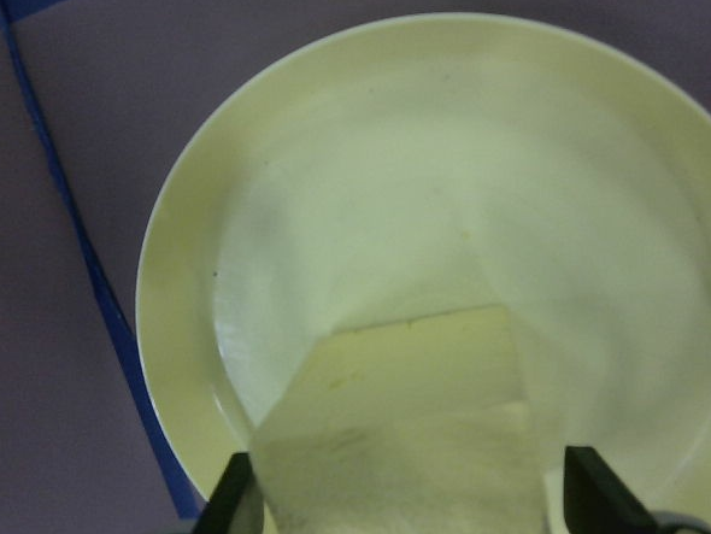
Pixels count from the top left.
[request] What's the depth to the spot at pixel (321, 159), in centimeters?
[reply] 17.1cm
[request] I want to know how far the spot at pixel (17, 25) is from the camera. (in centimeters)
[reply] 18.8cm
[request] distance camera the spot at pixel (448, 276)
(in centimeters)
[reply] 17.2cm
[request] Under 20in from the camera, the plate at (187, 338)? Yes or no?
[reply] yes
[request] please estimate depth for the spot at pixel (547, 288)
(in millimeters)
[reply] 166mm
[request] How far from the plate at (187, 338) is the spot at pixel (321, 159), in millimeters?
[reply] 77mm
